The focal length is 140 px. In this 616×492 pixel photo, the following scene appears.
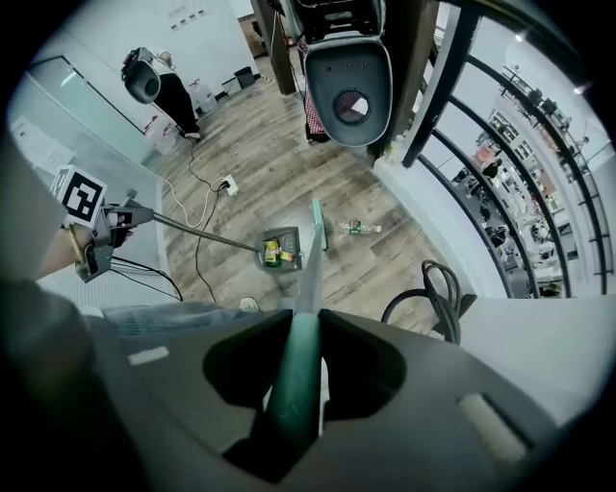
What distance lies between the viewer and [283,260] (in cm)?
80.0

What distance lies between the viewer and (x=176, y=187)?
115.7cm

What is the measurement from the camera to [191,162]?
47.66 inches

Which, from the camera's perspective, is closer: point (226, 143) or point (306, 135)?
point (306, 135)

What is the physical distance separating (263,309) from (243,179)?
0.915 m

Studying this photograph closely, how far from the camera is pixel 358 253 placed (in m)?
0.750

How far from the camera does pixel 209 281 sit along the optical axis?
85.1cm

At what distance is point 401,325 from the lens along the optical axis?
62.6 centimetres

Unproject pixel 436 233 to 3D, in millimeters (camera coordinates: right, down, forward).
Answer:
(694, -43, 641)

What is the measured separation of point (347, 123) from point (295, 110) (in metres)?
0.950

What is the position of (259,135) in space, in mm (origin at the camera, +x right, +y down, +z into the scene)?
(-439, -945, 1092)

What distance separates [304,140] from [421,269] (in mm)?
1176

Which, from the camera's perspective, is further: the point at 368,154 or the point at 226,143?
the point at 226,143

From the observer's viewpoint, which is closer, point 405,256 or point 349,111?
point 349,111

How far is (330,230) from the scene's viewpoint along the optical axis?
80.1 cm

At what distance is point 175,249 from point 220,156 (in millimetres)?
926

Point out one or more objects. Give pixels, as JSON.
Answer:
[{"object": "green broom handle", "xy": [306, 287]}]

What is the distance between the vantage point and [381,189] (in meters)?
0.808
